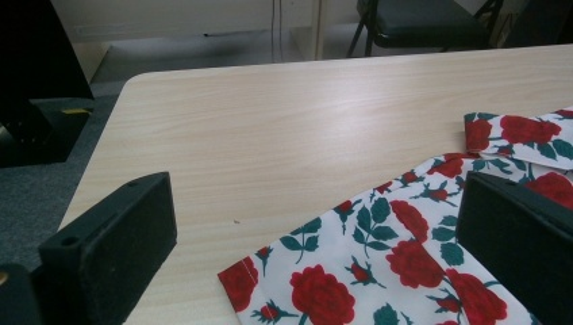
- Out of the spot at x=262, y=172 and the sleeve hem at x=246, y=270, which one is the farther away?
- the spot at x=262, y=172
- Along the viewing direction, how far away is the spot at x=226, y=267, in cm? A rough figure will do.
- about 19cm
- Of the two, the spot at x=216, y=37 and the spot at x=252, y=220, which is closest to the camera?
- the spot at x=252, y=220
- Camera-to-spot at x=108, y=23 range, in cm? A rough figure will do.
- about 121cm
